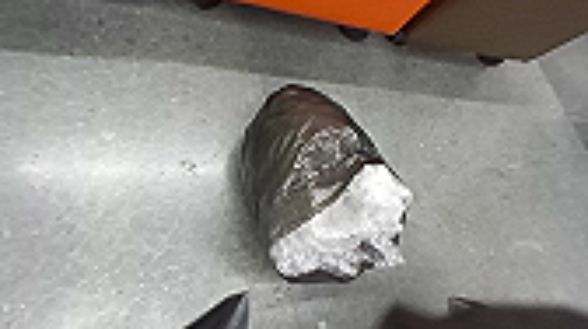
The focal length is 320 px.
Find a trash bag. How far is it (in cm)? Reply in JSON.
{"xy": [302, 166], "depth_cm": 50.2}
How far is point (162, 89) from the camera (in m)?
0.694
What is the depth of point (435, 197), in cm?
93.6
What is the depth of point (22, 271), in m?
0.516
